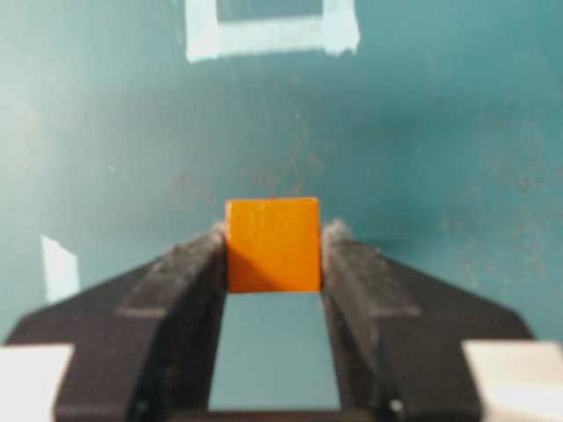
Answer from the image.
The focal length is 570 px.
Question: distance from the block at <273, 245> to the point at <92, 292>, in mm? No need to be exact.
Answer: Roughly 56 mm.

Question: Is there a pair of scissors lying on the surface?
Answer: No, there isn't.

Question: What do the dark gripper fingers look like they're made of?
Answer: They seem to be made of dark plastic or rubber.

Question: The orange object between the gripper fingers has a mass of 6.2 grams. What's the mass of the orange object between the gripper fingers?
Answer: Its mass is 6.2 grams.

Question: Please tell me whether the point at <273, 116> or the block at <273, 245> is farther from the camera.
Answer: The point at <273, 116>.

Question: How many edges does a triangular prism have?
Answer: A triangular prism has nine edges.

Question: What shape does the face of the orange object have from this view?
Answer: Roughly square.

